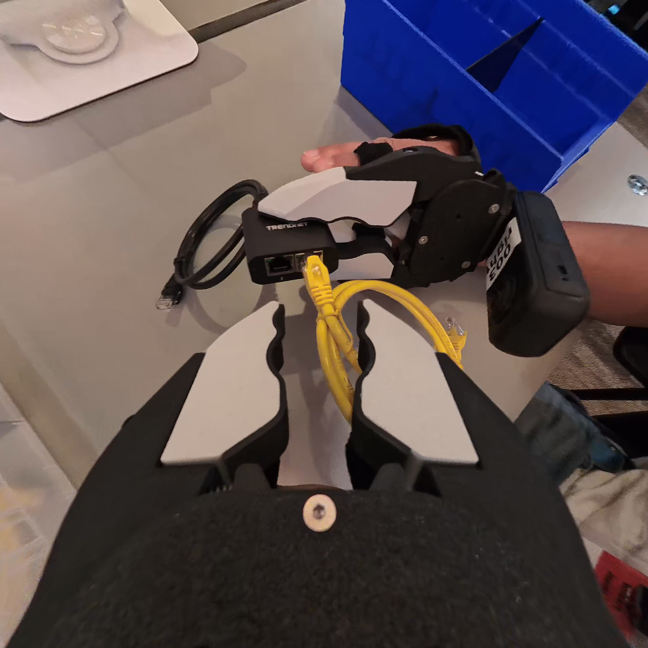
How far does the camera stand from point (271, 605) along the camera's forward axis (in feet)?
0.128

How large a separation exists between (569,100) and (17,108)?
2.082ft

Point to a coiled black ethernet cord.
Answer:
(210,239)

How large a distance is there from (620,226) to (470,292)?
0.149 metres

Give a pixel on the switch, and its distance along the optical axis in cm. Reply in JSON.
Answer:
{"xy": [291, 242], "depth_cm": 15.3}

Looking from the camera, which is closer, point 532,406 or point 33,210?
point 33,210

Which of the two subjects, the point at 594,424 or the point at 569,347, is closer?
the point at 569,347

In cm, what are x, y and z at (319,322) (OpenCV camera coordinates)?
(-0.2, -0.1, 13.8)

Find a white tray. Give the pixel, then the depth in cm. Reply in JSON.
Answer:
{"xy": [87, 52], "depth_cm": 30.7}

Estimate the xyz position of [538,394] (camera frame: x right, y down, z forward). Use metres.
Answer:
(0.299, 0.098, 0.379)

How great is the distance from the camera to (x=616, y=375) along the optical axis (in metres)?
1.092

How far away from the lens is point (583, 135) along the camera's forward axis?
12.72 inches

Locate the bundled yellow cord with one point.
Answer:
(336, 350)

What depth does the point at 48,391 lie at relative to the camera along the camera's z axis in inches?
8.89

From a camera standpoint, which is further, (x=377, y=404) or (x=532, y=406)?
(x=532, y=406)

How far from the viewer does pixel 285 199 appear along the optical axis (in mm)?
158

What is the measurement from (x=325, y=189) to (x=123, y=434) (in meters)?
0.141

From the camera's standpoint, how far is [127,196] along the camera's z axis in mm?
279

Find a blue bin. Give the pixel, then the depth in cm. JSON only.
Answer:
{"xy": [490, 70], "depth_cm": 32.6}

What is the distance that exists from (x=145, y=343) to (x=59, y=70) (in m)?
0.329

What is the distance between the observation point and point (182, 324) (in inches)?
10.03

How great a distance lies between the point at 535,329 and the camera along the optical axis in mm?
122
